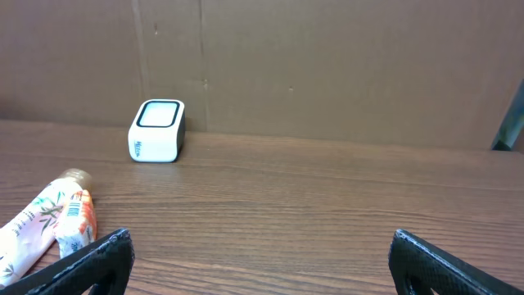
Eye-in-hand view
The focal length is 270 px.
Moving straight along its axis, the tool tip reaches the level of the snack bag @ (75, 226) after 15 centimeters.
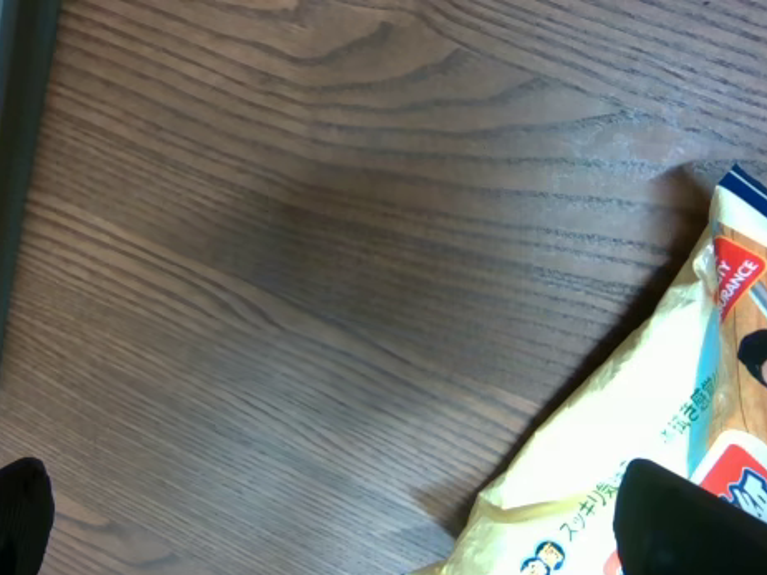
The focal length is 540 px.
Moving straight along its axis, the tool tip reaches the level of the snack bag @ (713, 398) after 8 centimeters.
